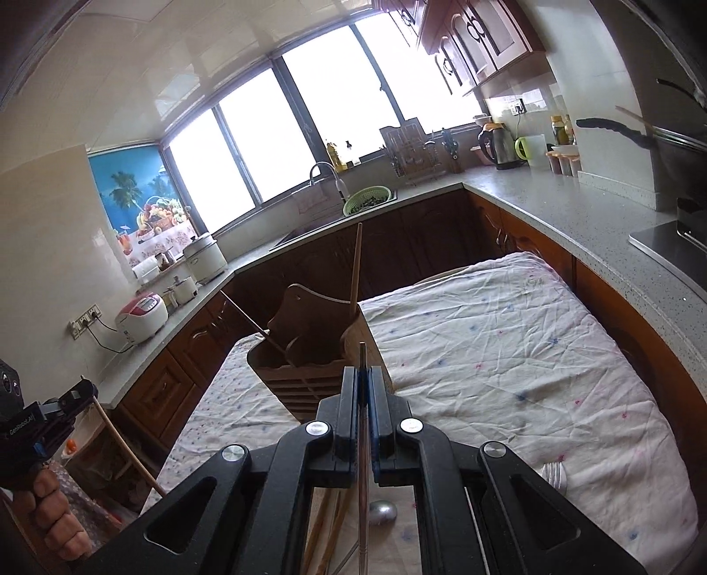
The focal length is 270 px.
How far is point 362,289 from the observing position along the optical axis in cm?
154.7

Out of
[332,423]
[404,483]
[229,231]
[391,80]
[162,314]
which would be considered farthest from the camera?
[229,231]

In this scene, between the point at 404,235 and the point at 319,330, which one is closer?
the point at 319,330

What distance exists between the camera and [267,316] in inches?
67.55

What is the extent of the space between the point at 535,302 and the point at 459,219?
0.996 metres

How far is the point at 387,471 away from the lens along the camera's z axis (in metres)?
0.065

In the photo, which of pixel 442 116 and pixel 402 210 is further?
pixel 442 116

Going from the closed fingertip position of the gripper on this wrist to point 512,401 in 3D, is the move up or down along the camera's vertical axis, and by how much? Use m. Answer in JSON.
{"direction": "down", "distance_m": 0.076}

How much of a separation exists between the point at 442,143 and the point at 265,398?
163.5 cm

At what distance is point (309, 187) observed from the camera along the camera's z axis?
1.790 meters

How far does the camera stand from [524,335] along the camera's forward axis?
1.105 feet

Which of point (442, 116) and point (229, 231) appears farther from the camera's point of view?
point (229, 231)

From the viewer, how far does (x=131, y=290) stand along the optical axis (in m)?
1.303

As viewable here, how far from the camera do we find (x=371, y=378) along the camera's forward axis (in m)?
0.111

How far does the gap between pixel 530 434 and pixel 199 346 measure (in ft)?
4.558

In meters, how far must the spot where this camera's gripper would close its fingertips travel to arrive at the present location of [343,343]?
0.139

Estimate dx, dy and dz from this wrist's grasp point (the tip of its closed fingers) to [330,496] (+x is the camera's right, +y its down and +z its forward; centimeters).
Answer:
(-3.3, 18.2, 12.3)

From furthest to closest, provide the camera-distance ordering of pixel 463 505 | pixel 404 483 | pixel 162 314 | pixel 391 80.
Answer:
pixel 391 80 → pixel 162 314 → pixel 404 483 → pixel 463 505

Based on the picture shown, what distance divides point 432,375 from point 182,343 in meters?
1.209

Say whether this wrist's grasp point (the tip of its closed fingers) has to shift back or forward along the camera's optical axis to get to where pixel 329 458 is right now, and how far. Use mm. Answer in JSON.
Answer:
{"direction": "back", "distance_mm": 58}

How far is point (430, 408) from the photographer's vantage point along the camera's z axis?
1.022 feet

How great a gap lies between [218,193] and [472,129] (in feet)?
7.016

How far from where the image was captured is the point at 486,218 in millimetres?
1008

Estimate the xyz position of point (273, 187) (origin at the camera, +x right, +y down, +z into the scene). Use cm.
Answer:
(-70.9, -96.7, 204.0)

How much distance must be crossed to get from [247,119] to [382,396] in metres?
2.456

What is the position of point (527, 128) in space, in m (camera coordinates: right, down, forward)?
(0.960, -0.997, 1.085)

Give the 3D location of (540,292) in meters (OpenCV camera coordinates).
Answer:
(0.310, -0.019, 0.391)
